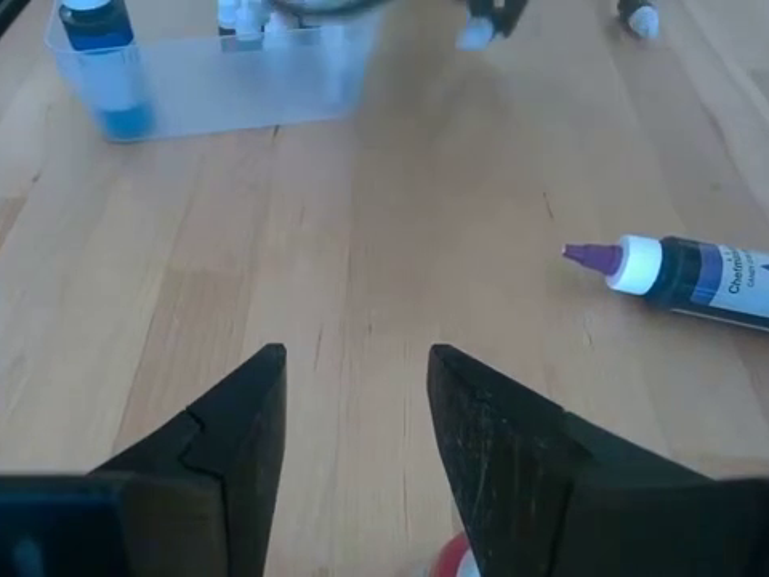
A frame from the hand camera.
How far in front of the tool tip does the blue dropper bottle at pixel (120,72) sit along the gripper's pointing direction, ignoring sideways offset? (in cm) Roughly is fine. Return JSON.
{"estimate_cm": 21}
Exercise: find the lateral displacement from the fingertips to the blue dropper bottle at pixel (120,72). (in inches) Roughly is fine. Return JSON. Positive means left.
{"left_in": 5}
